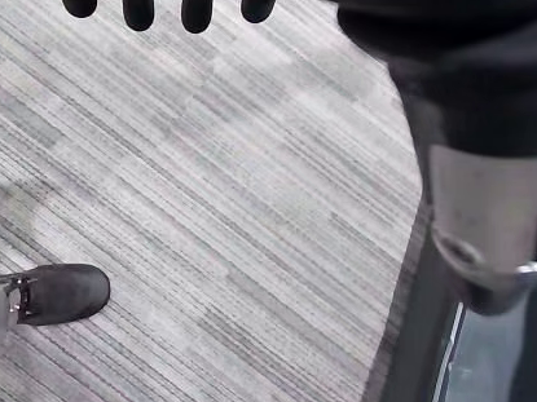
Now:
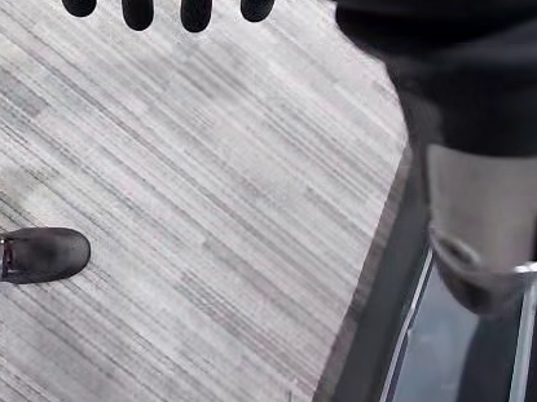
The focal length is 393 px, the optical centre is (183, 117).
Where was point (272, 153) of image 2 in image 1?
[293, 177]
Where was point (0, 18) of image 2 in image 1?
[14, 49]
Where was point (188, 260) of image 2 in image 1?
[211, 294]
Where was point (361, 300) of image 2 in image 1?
[394, 331]
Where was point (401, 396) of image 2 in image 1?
out of view
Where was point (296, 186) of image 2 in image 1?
[320, 212]
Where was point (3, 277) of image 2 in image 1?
[20, 319]
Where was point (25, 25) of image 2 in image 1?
[38, 54]
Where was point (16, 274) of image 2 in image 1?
[33, 316]
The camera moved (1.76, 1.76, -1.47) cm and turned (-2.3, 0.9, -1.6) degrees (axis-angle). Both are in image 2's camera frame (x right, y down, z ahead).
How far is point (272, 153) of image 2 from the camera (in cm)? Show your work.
In image 1: (293, 177)
Lens distortion: small
With the camera's turn undone = (293, 177) rotated by (2.3, -0.9, 1.6) degrees = (284, 164)
Parallax in x = 284 - 272 = 12 px
Pixels from centre = 284 - 183 = 101 px
Depth = (focal length · move right - pixels from centre · move ahead) / parallax = (393 · 1.76 - 101 · (-1.47)) / 12 = (691.68 - (-148.47)) / 12 = 840.15 / 12 = 70.0 cm
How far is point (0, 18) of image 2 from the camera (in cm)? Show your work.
In image 1: (14, 49)
Lens distortion: small
With the camera's turn undone = (14, 49) rotated by (2.3, -0.9, 1.6) degrees = (7, 27)
Parallax in y = 27 - 18 = 9 px, too small to triangulate
Estimated depth ≈ 64.4 cm
